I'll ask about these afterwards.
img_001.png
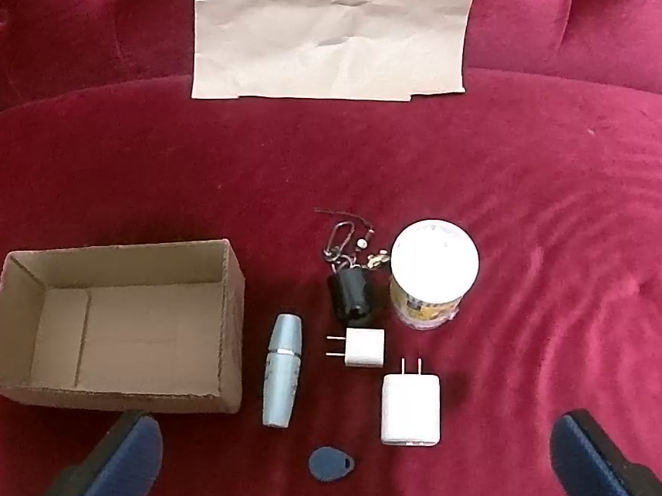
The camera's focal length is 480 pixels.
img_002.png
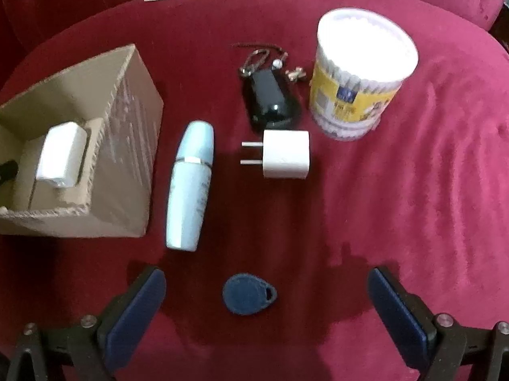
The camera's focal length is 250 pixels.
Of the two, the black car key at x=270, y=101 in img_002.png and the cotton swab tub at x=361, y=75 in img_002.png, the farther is the black car key.
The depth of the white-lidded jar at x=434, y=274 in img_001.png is 327 mm.
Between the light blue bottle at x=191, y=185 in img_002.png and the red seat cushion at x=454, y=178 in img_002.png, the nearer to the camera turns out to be the light blue bottle.
